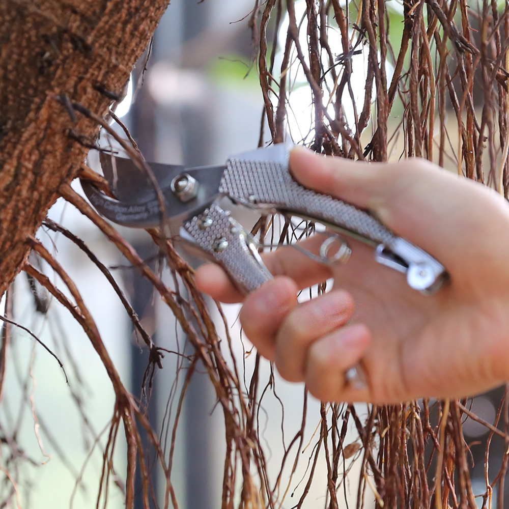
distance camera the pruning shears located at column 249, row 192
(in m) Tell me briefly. About 0.360 m from the camera.
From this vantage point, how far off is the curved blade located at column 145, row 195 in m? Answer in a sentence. It's roughly 0.362 m from the lens.
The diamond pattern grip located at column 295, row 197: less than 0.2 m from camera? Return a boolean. False
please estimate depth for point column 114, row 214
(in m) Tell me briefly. Close to 0.358 m.
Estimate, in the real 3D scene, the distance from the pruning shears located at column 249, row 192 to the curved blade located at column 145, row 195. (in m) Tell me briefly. Just about 0.053 m.
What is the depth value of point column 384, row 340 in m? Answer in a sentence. I'd estimate 0.363 m.
